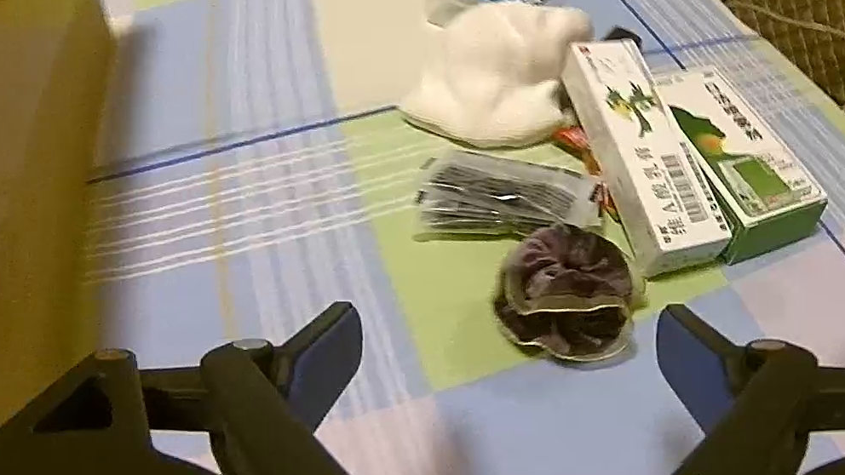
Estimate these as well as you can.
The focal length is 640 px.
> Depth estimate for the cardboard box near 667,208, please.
28.1 cm.
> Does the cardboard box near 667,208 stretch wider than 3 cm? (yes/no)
Yes.
